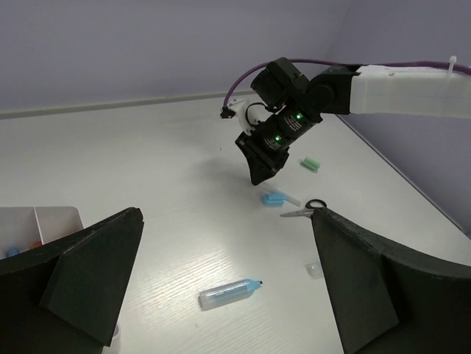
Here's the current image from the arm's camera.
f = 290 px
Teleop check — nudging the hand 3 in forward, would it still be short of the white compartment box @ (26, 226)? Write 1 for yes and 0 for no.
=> 1
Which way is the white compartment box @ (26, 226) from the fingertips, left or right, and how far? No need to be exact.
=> left: 26 cm
